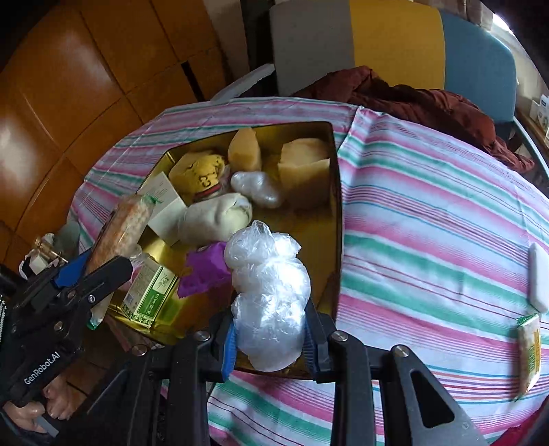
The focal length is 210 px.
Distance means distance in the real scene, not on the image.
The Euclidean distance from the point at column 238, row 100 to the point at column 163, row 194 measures 409 millimetres.
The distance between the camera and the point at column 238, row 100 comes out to 480 millimetres.
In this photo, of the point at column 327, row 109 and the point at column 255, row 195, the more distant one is the point at column 327, row 109.
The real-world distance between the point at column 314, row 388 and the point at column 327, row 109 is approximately 442 millimetres.
